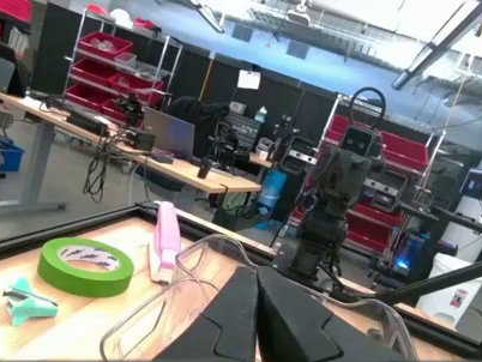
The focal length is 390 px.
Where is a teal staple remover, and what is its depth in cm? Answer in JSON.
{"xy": [29, 305], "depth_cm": 39.1}
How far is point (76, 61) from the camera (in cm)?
516.4
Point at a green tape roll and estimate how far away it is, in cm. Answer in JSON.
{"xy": [88, 283], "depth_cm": 46.9}
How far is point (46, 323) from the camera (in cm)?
40.2
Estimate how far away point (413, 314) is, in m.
0.75
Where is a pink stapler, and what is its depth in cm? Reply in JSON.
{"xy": [167, 240], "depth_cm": 60.1}
